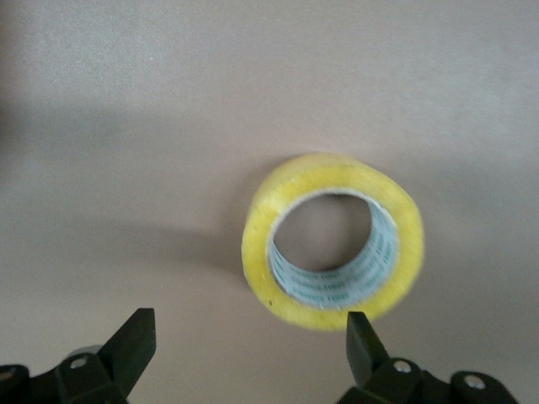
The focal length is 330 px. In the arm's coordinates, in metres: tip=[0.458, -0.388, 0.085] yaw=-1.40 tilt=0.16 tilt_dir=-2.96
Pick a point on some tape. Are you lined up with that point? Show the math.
Tape: pixel (315, 300)
Spot straight below the gripper: (255, 289)
Offset right in the image ≈ 0.039 m
Offset up in the image ≈ -0.014 m
Image right, in the arm's axes = (cos(yaw), sin(yaw)) = (cos(-1.40), sin(-1.40)) = (0.170, -0.985)
Image up, in the arm's axes = (-sin(yaw), cos(yaw)) = (0.985, 0.170)
Move = offset right × image right + offset up × image up = 0.039 × (0.170, -0.985) + (-0.014) × (0.985, 0.170) = (-0.007, -0.041) m
Goal = tip + move = (0.458, -0.388) + (-0.007, -0.041) = (0.451, -0.429) m
Length of the move = √((-0.007)² + (-0.041)²) = 0.042 m
Lined up (within 0.02 m)? 0.042 ≥ 0.02, so no
